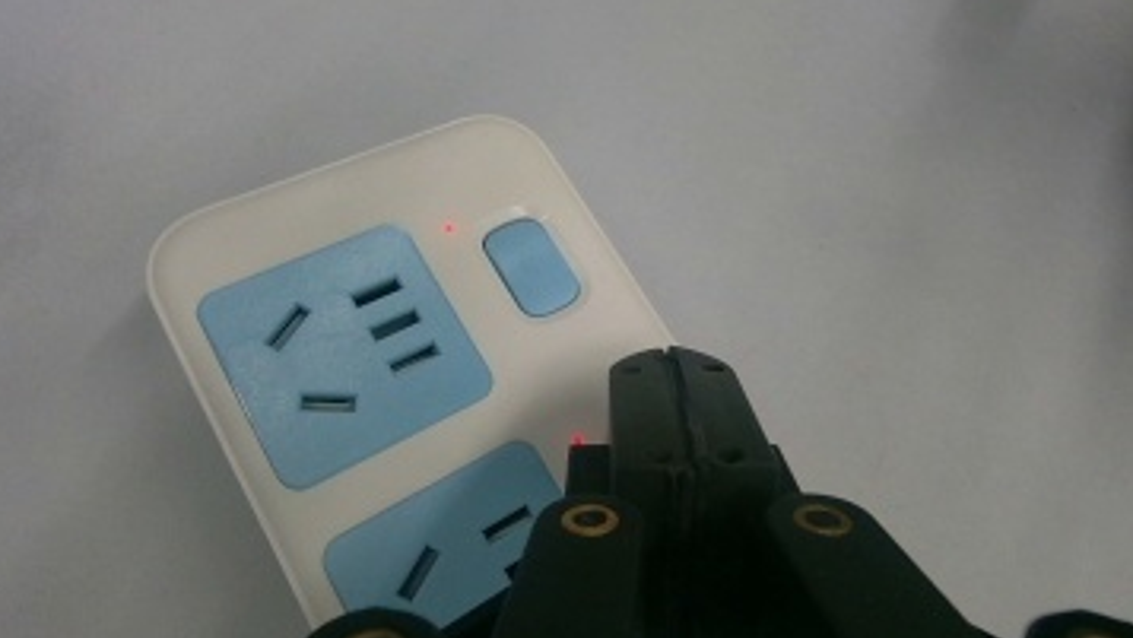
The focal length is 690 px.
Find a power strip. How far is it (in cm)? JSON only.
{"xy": [404, 309], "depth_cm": 11.0}
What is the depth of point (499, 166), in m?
0.124
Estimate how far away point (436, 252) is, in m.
0.115
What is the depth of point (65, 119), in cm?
13.9
